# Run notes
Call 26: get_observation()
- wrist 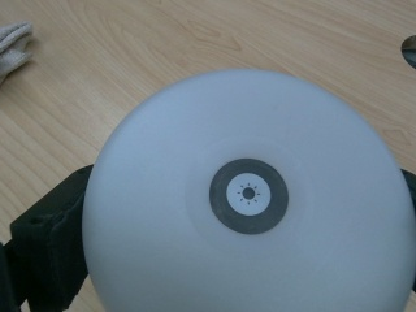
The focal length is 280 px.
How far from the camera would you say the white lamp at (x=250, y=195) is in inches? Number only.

2.4

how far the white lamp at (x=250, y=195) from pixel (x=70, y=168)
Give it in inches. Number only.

7.0

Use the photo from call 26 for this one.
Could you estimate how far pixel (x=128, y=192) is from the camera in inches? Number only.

2.5

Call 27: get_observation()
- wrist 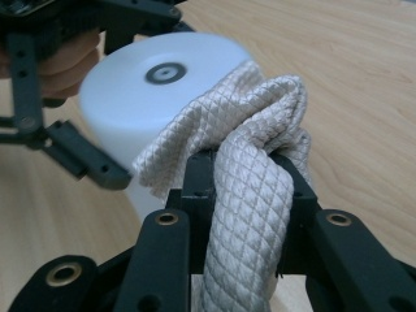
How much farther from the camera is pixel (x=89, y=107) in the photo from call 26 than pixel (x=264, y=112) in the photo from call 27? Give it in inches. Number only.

5.3

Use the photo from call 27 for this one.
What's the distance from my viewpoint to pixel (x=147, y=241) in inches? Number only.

2.5

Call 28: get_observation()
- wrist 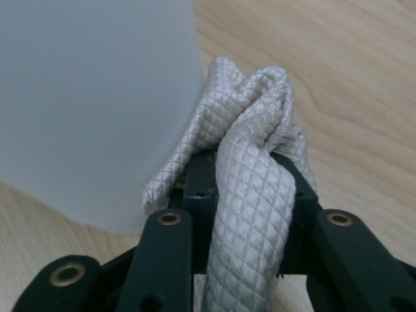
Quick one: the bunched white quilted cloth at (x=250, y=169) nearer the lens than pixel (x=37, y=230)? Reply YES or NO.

YES.

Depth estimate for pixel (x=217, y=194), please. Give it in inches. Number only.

3.1

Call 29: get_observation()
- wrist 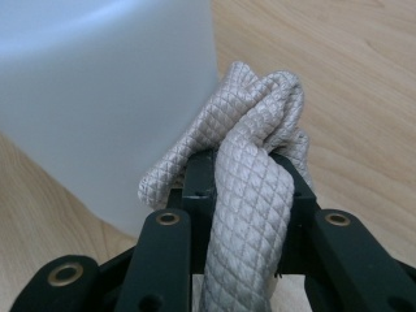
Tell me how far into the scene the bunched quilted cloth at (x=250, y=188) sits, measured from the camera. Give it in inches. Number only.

2.9

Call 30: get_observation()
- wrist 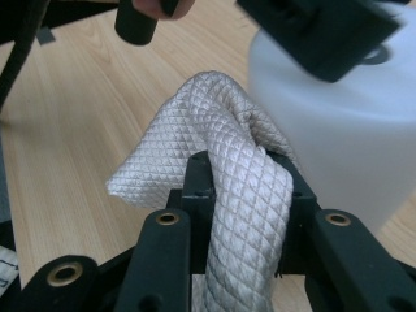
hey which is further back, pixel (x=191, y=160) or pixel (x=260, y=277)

pixel (x=191, y=160)

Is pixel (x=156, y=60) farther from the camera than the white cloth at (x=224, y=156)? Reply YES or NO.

YES.

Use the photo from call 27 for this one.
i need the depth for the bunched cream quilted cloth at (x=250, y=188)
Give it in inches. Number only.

2.9

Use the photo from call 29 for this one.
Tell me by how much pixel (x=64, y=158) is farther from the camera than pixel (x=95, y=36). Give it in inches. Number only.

1.1

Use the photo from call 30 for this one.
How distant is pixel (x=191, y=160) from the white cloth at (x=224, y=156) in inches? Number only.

0.8

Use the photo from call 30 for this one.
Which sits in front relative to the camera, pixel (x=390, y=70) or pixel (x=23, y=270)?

pixel (x=390, y=70)

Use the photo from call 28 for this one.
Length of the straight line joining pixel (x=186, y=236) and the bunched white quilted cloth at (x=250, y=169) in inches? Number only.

1.0

